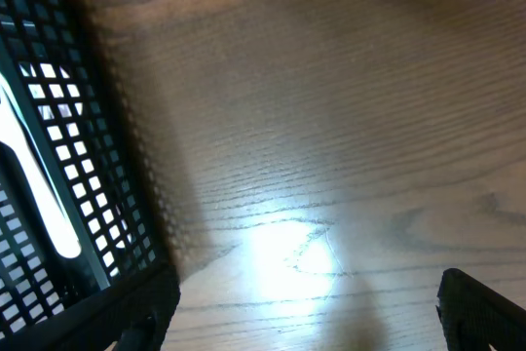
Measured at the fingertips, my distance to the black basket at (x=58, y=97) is 19.8 cm.
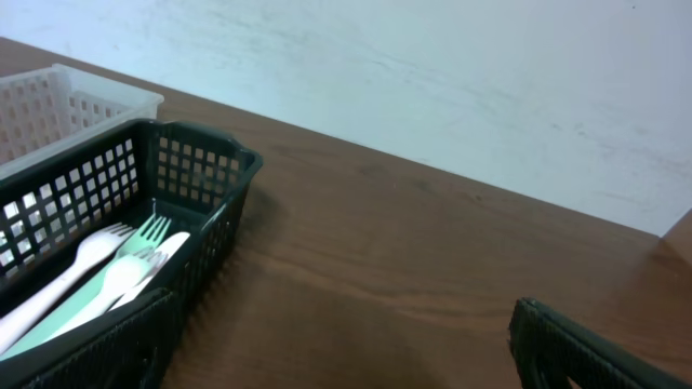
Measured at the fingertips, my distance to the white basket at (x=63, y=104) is 41.7 cm.
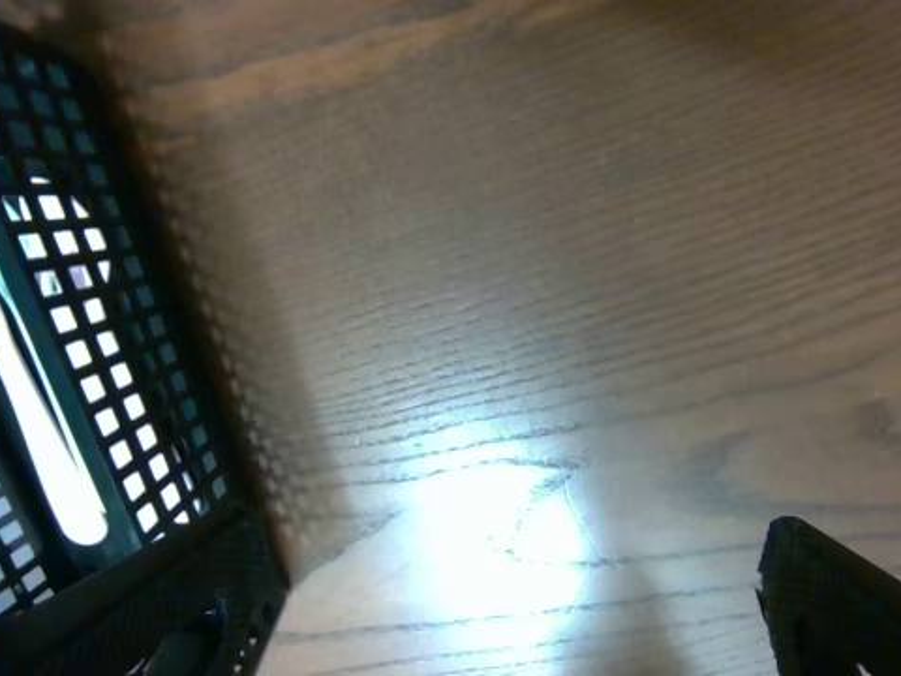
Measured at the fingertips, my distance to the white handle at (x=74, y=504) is 28.1 cm.
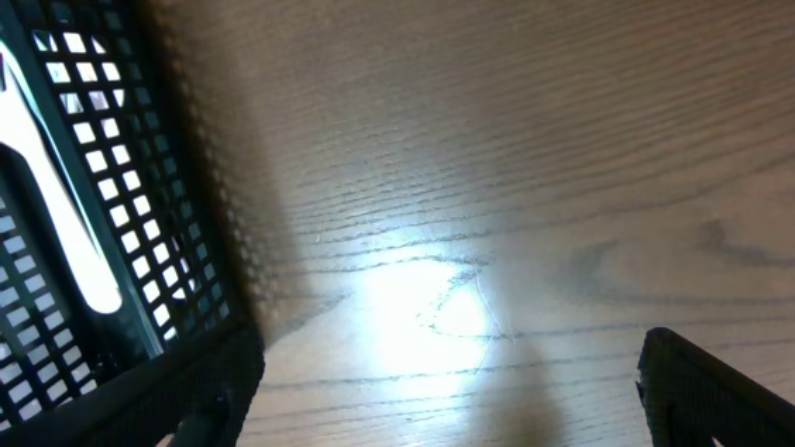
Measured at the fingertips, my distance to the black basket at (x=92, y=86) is 19.7 cm.
